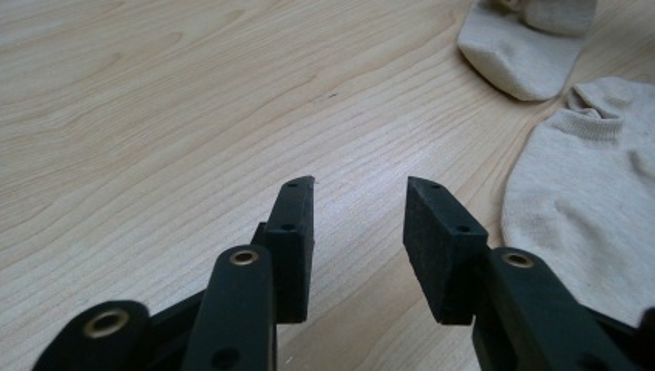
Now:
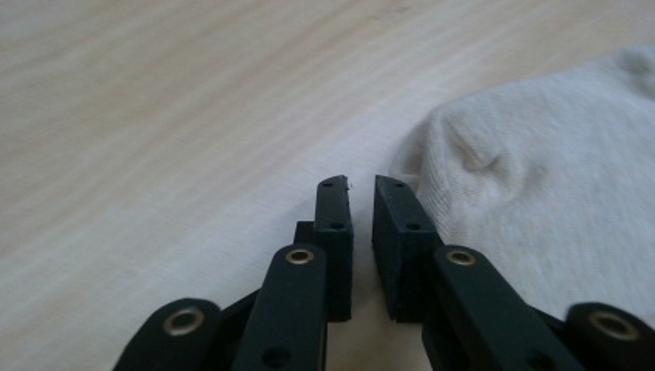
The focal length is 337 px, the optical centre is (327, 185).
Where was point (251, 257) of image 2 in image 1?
[186, 288]
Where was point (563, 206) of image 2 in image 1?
hidden
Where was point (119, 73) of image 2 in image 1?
[94, 132]
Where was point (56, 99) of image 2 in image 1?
[35, 151]
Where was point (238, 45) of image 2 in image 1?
[196, 115]
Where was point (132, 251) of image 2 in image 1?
[87, 281]
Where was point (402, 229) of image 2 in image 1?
on the gripper
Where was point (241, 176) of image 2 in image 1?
[186, 223]
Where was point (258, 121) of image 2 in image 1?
[205, 178]
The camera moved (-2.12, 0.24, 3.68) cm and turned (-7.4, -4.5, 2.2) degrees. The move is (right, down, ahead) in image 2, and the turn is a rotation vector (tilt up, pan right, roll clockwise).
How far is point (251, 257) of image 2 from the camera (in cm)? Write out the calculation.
In image 1: (186, 288)
Lens distortion: small
With the camera's turn undone = (186, 288) rotated by (7.4, 4.5, -2.2) degrees = (223, 244)
Shift in x = 223 - 251 = -28 px
Pixels from centre = 223 - 327 = -104 px
Depth = (focal length · move right - pixels from centre · move ahead) / shift = (337 · (-2.12) - (-104) · 3.68) / (-28) = (-714.44 - (-382.72)) / (-28) = -331.72 / (-28) = 11.8 cm
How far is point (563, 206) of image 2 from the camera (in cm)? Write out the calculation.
In image 1: hidden, so can't triangulate
Depth ≈ 9.5 cm
